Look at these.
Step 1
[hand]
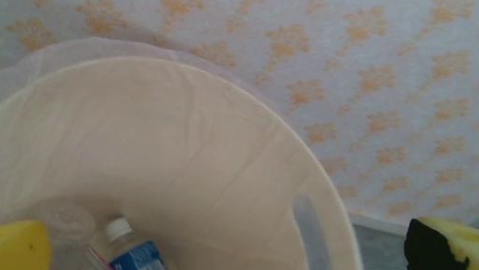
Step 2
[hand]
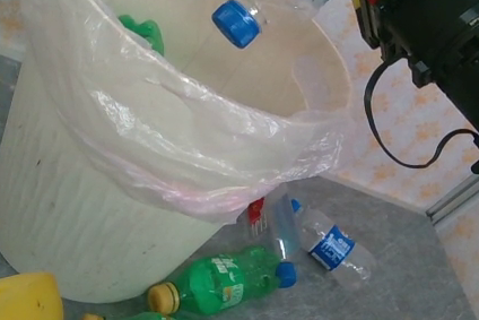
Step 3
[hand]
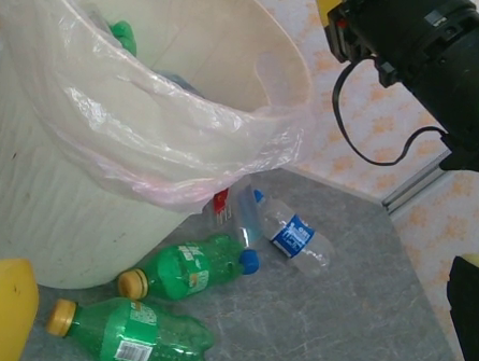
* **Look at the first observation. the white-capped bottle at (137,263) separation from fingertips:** 14.4 inches
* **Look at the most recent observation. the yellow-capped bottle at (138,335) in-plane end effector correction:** left: 3.7 inches; down: 10.8 inches
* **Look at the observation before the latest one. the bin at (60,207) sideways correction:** left: 6.5 inches
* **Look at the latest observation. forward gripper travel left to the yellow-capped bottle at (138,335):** 7.6 inches
